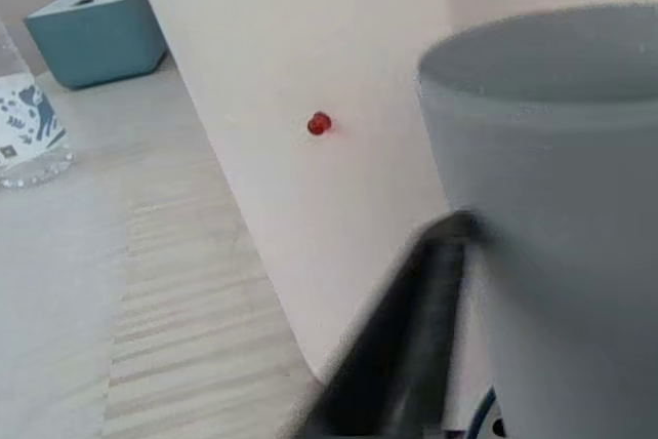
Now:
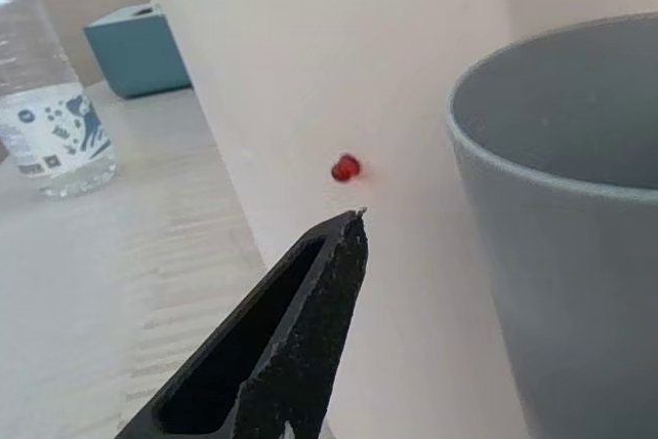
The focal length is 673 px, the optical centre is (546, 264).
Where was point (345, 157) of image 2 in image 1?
[319, 114]
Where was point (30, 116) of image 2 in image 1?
out of view
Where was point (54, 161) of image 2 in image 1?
[10, 151]
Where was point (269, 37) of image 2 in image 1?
[248, 16]
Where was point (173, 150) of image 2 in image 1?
[128, 138]
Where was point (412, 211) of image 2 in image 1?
[375, 158]
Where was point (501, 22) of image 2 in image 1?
out of view
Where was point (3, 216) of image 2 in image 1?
out of view
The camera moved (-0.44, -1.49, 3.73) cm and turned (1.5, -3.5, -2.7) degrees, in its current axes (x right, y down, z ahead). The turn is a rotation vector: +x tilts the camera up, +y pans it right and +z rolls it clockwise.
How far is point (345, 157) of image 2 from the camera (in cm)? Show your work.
In image 1: (319, 114)
Lens distortion: small
Corrected for the turn = (319, 114) rotated by (-1.5, 3.5, 2.7) degrees = (372, 126)
Parallax in y = 126 - 157 = -31 px
Pixels from centre = 126 - 264 = -138 px
Depth = (focal length * move down - pixels from centre * move ahead) / parallax = (673 * (-1.49) - (-138) * 3.73) / (-31) = (-1002.77 - (-514.74)) / (-31) = -488.03 / (-31) = 15.7 cm
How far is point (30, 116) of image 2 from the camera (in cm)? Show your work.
In image 1: out of view, so can't triangulate
Depth ≈ 51.8 cm
